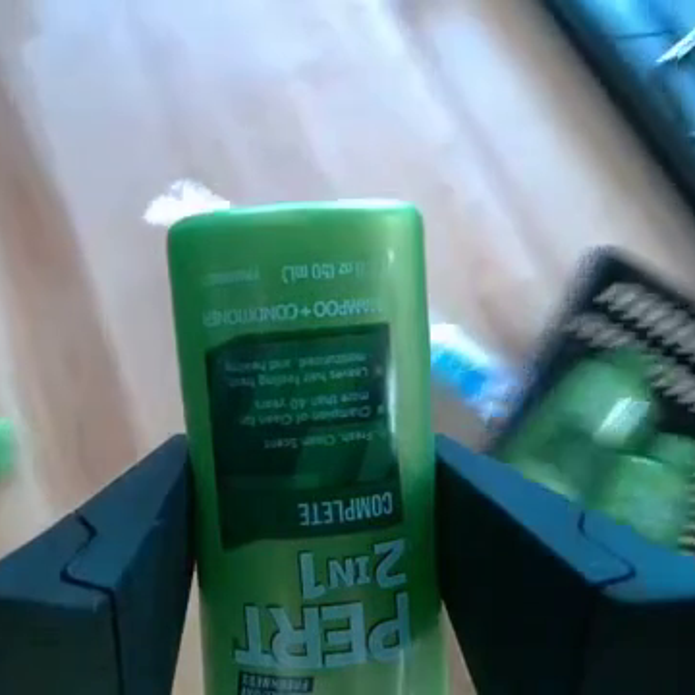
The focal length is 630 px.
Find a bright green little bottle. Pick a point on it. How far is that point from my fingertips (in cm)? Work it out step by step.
Where the fingertips would meet: pixel (318, 452), depth ≈ 10.9 cm
Bright green little bottle: pixel (292, 435), depth ≈ 8.2 cm
Ahead = object depth - fingertip depth = 8.2 - 10.9 = -2.7 cm
Right of the fingertips ≈ -0.6 cm
Down from the fingertips ≈ -0.7 cm
Total distance = sqrt(ahead^2 + right^2 + down^2) = sqrt((-2.7)^2 + (-0.6)^2 + (-0.7)^2) = 2.9 cm
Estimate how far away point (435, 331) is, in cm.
29.2
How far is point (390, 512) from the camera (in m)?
0.084
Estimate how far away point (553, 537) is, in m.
0.068
